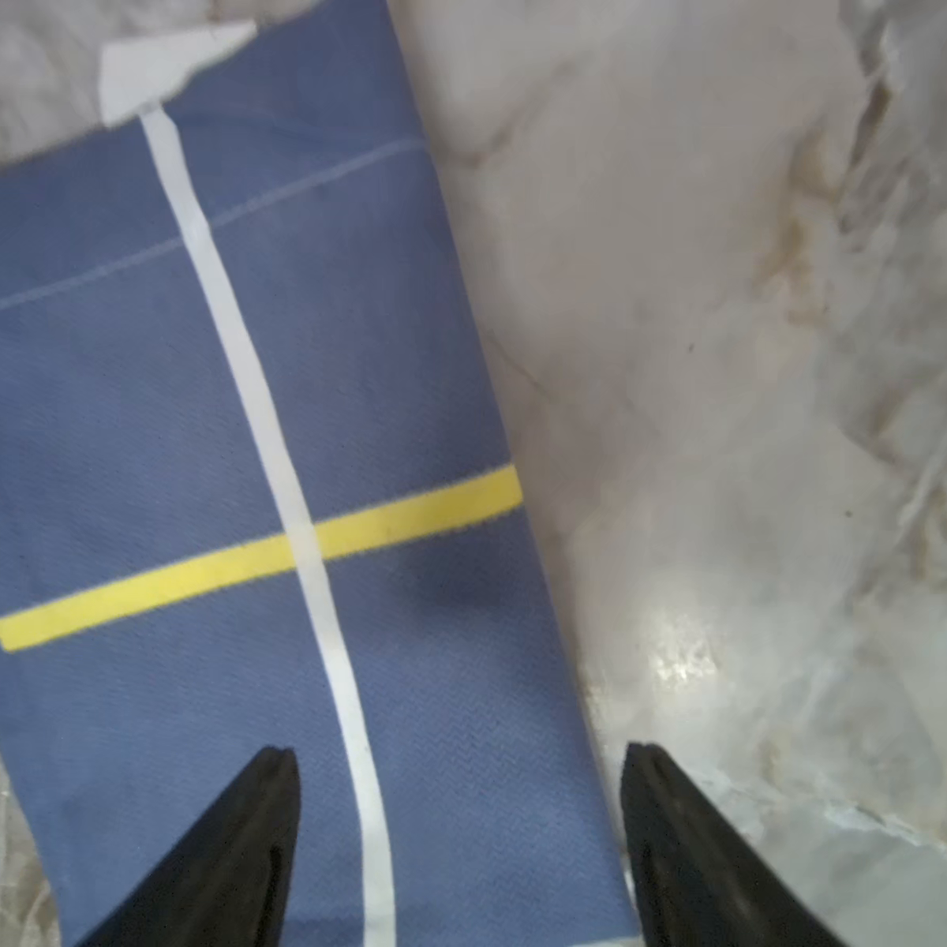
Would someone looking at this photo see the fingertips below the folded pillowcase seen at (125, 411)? Yes.
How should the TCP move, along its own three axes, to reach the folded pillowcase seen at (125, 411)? I'd say 8.6 cm left, 4.1 cm up and 6.3 cm forward.
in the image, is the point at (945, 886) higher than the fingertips No.
